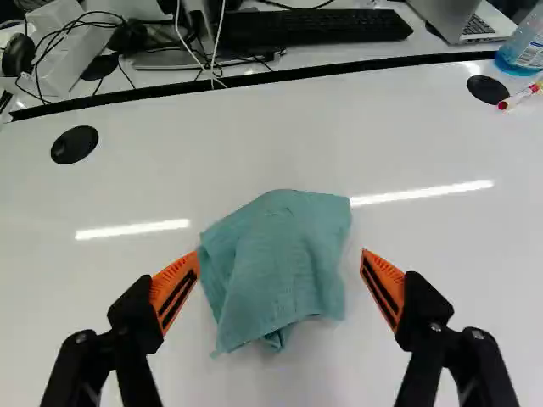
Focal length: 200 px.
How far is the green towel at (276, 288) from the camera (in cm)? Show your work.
Physical size ≈ 19.2 cm
Opposite edges: (272, 192), (279, 349)
Apparent size = √((279 - 272)² + (349 - 192)²) = 157 px
Distance from the camera = focal length · physical size / apparent size = 200 · 19.2 / 157 = 24.5 cm
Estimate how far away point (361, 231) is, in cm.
29.5
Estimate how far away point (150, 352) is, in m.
0.116
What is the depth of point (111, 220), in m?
0.312
